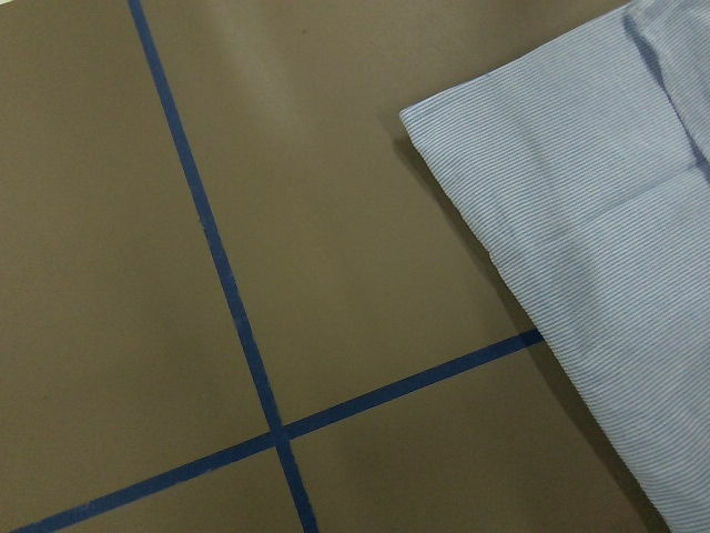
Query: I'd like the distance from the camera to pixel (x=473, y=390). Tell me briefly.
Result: Around 0.343 m.
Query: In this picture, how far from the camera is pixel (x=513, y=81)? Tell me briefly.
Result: I'd say 0.395 m.
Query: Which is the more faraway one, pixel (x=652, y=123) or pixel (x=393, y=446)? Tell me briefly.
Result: Pixel (x=652, y=123) lies farther out.
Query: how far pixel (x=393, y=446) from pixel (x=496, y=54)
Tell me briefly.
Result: Around 0.302 m.
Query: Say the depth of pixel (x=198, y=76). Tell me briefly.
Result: 0.398 m or so.
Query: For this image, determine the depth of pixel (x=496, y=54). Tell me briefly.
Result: 0.402 m from the camera.
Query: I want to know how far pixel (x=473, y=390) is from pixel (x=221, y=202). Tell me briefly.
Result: Estimated: 0.220 m.
